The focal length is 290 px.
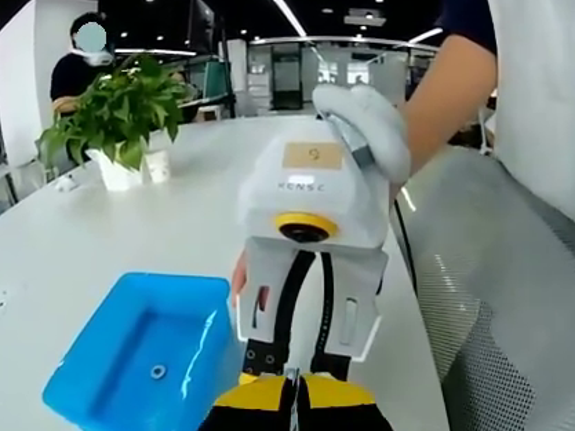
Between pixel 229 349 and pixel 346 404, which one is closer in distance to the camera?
pixel 346 404

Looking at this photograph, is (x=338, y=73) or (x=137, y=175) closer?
(x=137, y=175)

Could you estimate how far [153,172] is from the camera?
2.260ft

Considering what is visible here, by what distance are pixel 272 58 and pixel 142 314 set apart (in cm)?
606.1

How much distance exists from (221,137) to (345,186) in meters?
1.169

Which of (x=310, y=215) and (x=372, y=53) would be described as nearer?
(x=310, y=215)

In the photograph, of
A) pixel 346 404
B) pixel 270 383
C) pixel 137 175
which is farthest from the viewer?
pixel 137 175

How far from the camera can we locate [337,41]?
16.594 feet

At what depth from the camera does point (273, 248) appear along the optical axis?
6.84 inches

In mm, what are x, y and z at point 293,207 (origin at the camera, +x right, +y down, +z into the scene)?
(2, -3, 118)

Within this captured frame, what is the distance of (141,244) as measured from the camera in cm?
42.1

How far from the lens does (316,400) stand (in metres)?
0.084

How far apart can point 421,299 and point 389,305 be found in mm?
52

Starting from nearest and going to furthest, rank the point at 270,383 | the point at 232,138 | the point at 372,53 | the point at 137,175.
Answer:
the point at 270,383 → the point at 137,175 → the point at 232,138 → the point at 372,53

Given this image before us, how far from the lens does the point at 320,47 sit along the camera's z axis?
5.151 m

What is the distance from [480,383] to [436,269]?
0.159 m

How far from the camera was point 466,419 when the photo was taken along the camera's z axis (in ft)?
0.531

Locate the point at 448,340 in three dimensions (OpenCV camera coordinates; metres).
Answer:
(0.163, 0.122, 0.241)

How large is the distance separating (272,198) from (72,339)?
29.9 cm

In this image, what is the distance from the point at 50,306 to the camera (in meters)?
0.283

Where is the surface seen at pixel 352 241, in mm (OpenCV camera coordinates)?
(31, 12, 138)

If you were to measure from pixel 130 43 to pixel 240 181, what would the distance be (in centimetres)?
541.6

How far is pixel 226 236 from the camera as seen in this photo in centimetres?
43.0
